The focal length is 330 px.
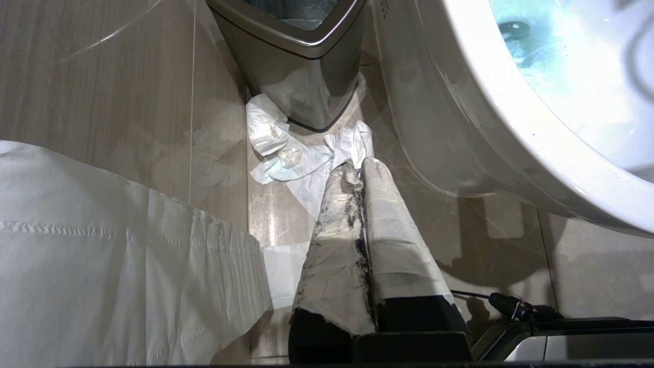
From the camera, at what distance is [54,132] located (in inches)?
8.60

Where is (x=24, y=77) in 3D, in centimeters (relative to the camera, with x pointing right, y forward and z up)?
(-18.4, 19.9, 6.8)

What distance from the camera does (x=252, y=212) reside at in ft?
2.274

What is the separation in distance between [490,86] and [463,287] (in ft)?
1.528

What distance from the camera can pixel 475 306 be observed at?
2.095 feet

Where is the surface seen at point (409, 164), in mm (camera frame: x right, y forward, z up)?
(174, 712, 53)

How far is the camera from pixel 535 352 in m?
0.374

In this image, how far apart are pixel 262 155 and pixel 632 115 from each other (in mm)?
591

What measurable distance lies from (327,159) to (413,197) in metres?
0.199

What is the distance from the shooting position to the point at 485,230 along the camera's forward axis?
0.677 metres

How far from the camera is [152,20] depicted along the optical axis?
1.151 ft

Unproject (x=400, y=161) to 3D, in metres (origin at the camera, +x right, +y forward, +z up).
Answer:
(0.157, 0.716, 0.061)

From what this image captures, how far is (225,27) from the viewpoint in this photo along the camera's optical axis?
1.635 ft

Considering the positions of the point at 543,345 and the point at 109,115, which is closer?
the point at 109,115

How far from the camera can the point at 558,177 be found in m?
0.281

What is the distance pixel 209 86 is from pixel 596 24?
0.574 meters

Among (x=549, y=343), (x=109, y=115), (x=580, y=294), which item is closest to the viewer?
(x=109, y=115)

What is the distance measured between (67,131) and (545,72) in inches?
23.22

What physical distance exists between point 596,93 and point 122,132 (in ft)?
1.884

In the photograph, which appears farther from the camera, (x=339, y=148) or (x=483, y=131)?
(x=339, y=148)

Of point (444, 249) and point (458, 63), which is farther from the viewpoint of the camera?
point (444, 249)

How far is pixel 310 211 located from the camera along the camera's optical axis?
69.3 cm

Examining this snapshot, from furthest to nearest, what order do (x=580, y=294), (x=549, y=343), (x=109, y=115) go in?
(x=580, y=294) > (x=549, y=343) > (x=109, y=115)
